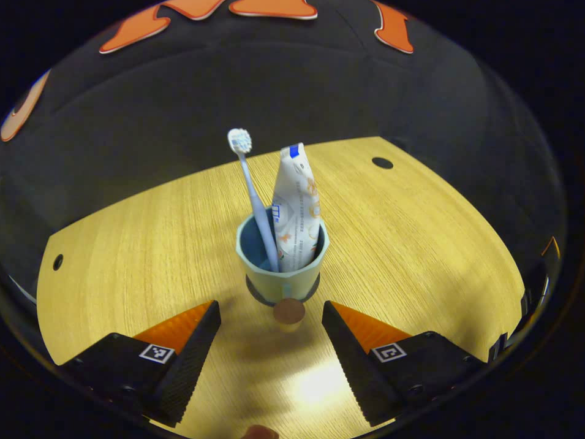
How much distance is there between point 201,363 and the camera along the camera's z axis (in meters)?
0.078

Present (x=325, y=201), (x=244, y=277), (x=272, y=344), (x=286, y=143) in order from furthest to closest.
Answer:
(x=286, y=143), (x=325, y=201), (x=244, y=277), (x=272, y=344)

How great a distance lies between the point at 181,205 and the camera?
1.093 feet

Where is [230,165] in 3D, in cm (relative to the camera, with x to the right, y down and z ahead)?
(-13.8, -14.1, 41.3)

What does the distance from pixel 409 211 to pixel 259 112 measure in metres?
0.367

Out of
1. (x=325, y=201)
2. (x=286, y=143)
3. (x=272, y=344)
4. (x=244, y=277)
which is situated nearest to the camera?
(x=272, y=344)

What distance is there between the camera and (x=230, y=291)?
22.6 centimetres

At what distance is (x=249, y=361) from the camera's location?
163 mm

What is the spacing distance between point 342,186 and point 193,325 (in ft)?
1.108

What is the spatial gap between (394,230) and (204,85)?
1.429 ft

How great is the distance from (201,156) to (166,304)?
334 mm

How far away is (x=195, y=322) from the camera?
0.322 feet

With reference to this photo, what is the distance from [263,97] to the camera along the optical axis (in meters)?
0.318

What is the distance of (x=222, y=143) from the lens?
0.367 meters

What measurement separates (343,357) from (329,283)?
149mm

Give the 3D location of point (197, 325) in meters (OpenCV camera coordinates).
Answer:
(-0.057, 0.076, 0.096)

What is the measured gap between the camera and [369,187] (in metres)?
0.364

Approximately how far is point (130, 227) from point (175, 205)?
11.7 cm

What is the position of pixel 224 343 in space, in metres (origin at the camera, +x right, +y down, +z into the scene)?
(-0.075, 0.167, 0.177)

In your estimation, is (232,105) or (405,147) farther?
(405,147)

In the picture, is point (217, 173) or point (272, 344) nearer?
point (272, 344)

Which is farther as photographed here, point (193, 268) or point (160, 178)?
point (160, 178)

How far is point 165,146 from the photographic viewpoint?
12.13 inches
